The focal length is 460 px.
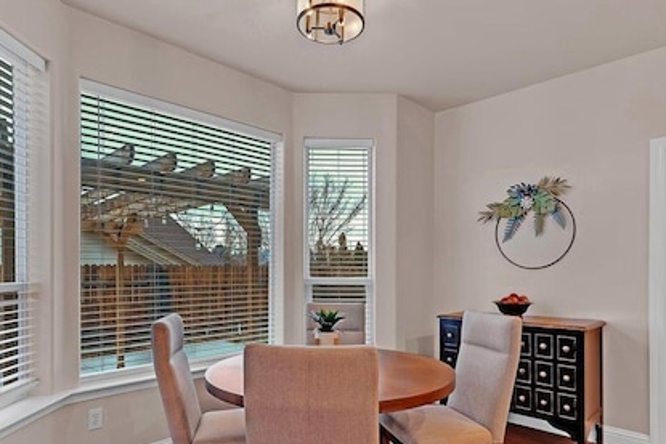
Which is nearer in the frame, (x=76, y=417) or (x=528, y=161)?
(x=76, y=417)

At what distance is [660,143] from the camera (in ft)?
10.1

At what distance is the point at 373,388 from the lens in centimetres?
146

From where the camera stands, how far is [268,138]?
12.5 ft

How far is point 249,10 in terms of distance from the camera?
8.92ft

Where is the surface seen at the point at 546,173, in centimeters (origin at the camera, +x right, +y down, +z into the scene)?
(165, -36, 363)

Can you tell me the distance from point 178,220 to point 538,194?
8.82 feet

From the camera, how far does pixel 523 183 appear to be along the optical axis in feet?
12.3

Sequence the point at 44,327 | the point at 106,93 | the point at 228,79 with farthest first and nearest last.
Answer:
1. the point at 228,79
2. the point at 106,93
3. the point at 44,327

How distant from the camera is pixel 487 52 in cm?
323

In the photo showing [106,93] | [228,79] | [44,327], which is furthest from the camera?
[228,79]

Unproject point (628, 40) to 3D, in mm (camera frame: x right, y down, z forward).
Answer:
(1872, -1134, 3073)

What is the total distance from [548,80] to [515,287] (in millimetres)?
1616

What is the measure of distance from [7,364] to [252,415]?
1.57 m

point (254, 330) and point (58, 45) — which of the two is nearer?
point (58, 45)

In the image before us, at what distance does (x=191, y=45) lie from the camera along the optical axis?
3.17m

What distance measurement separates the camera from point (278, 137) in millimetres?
3841

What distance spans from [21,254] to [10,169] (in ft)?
1.44

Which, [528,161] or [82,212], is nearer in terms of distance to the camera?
[82,212]

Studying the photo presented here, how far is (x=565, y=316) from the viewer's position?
3420 mm

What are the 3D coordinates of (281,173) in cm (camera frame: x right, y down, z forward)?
(-42, -38, 382)

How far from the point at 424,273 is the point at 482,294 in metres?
0.53

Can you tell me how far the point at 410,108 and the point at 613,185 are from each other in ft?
5.59
